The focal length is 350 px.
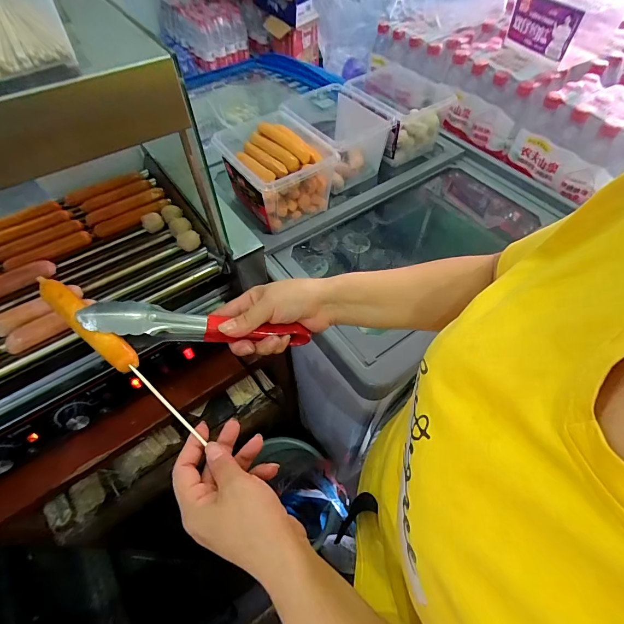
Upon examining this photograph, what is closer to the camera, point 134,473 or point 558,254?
point 558,254

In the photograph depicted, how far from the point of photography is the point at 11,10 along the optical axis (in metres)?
0.307

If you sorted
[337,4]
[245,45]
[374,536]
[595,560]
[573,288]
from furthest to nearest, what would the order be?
[245,45]
[337,4]
[374,536]
[573,288]
[595,560]

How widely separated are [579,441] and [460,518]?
7.3cm

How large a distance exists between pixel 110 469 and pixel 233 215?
1.730ft

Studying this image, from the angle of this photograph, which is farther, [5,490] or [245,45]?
[245,45]

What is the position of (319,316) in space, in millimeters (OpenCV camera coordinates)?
(8, 4, 369)

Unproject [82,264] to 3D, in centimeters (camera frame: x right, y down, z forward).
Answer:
(-36.0, -7.5, 54.4)

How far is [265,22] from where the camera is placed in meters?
2.147

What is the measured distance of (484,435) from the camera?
0.655ft

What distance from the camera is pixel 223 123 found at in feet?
4.550

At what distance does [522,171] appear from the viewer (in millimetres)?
784

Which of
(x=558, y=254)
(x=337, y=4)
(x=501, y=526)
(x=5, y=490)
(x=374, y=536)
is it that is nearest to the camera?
(x=501, y=526)

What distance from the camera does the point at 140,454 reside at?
0.687 metres

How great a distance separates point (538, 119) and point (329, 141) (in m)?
0.455

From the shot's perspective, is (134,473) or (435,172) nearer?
(134,473)

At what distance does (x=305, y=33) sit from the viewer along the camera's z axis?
7.504 feet

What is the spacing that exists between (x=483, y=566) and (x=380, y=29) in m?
1.187

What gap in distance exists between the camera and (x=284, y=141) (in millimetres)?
619

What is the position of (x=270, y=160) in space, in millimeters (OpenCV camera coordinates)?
(-74, -272, 622)

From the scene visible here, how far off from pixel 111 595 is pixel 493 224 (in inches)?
62.93

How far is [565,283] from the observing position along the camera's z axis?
0.714ft

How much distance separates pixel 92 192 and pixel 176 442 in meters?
0.500
